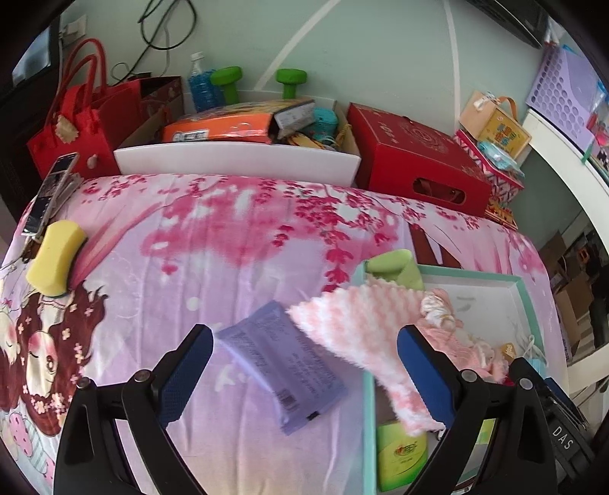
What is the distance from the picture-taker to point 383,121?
43.4 cm

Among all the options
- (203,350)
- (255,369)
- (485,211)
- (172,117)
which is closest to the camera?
(203,350)

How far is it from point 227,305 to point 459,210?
1.645 ft

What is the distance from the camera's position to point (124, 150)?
0.269 meters

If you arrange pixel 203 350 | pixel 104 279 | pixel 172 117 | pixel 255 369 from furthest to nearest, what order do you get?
pixel 172 117 > pixel 104 279 > pixel 255 369 > pixel 203 350

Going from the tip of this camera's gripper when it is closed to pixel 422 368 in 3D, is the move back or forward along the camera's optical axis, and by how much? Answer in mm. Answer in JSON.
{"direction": "back", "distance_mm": 51}

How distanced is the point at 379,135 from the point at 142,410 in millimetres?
472

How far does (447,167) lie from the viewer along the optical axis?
1.233 feet

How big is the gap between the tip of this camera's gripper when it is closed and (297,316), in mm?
64

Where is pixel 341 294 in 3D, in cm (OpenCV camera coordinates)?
(3.0, 2.5, 18.4)

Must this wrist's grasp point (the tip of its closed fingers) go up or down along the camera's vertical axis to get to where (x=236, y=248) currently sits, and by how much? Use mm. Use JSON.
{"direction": "up", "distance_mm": 49}

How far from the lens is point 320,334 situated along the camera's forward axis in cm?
17.4

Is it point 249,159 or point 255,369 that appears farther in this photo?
point 249,159

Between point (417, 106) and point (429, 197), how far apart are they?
12.54 inches

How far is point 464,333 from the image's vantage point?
0.436 ft

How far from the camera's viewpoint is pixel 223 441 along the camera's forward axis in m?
0.136

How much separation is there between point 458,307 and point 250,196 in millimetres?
298

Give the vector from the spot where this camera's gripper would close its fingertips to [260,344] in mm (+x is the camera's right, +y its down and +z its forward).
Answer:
(-33, 30, 45)

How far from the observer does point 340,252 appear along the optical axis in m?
0.258

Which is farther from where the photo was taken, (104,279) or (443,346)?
(104,279)

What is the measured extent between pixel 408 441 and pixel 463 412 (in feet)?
0.434

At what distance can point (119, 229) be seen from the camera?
0.733 ft

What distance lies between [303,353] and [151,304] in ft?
0.488

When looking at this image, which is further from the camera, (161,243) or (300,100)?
(300,100)

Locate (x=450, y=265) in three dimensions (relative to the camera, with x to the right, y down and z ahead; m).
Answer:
(0.200, 0.004, 0.274)

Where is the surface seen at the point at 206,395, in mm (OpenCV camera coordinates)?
(-78, 107, 155)

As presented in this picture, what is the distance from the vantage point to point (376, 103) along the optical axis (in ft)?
1.626
